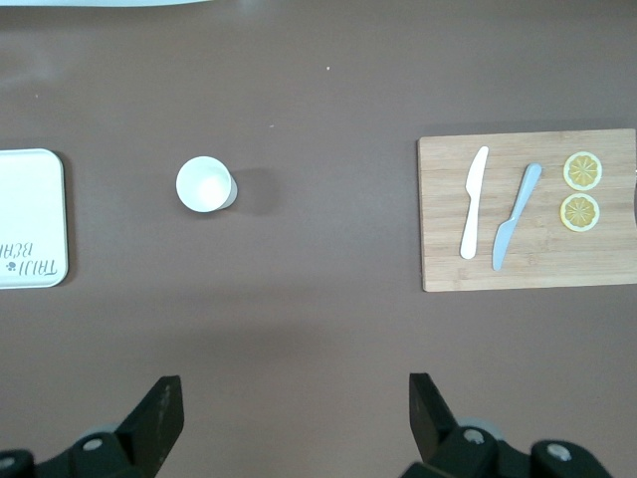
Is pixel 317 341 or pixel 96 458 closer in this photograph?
pixel 96 458

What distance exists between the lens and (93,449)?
10.1cm

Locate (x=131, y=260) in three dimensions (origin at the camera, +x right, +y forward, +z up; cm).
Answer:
(-30.3, 61.4, -3.2)

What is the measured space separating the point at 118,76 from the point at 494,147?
1.973ft

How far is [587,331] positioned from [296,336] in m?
0.458

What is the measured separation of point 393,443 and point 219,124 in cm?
57.6

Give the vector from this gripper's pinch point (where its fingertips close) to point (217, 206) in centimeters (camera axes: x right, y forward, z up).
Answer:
(-13.3, 37.2, 10.7)

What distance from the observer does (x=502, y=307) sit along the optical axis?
1.971 feet

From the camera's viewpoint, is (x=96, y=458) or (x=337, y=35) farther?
(x=337, y=35)

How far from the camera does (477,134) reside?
58.8cm

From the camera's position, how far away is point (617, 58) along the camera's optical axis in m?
0.592

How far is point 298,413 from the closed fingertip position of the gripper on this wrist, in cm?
49.6

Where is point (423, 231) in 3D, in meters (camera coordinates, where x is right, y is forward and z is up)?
(0.158, 0.592, 0.014)

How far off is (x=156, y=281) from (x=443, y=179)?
47.8 cm

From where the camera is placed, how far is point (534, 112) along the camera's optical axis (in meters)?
0.596

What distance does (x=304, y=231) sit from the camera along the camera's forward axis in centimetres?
60.7

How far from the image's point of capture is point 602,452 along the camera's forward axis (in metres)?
0.600

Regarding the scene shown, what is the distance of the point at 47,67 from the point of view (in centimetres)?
61.3

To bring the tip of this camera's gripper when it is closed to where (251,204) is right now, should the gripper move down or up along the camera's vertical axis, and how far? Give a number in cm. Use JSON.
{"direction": "up", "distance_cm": 11.6}

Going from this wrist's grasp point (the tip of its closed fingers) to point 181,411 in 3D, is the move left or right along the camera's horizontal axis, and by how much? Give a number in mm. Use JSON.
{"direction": "left", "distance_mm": 44}

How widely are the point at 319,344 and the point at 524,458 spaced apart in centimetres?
52.1

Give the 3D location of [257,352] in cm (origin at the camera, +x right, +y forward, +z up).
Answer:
(-10.1, 61.1, -17.7)

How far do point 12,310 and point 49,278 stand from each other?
0.271ft

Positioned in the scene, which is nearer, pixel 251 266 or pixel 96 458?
pixel 96 458

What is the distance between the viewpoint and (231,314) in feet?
2.005
